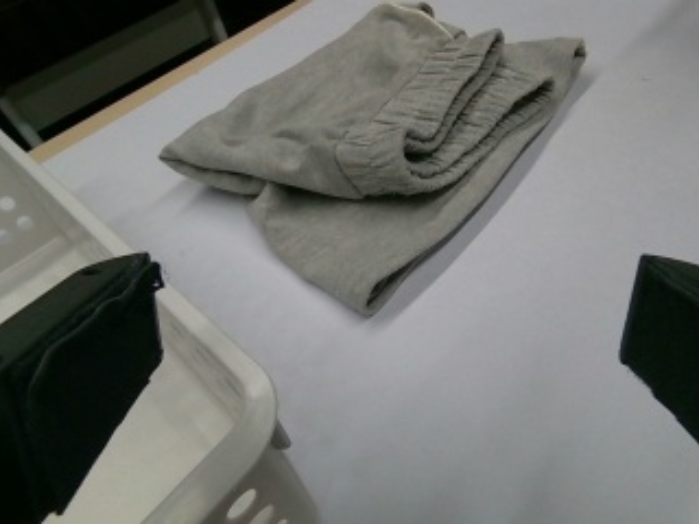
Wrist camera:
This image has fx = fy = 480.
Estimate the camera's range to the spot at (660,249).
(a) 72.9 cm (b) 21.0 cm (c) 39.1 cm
(b) 21.0 cm
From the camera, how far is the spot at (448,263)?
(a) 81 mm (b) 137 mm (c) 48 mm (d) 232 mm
(d) 232 mm
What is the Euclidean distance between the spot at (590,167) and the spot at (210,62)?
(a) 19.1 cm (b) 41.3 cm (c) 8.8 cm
(b) 41.3 cm
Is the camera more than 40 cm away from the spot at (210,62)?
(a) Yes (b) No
(a) Yes
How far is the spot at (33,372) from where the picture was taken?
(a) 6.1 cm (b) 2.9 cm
(a) 6.1 cm
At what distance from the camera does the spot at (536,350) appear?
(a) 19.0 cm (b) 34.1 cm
(a) 19.0 cm
